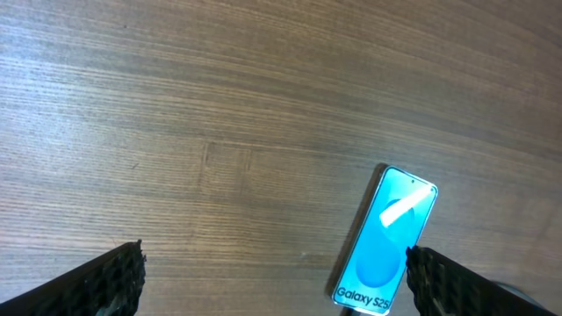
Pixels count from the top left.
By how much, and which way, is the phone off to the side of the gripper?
11.9 cm right
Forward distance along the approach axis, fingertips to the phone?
~16.7 cm
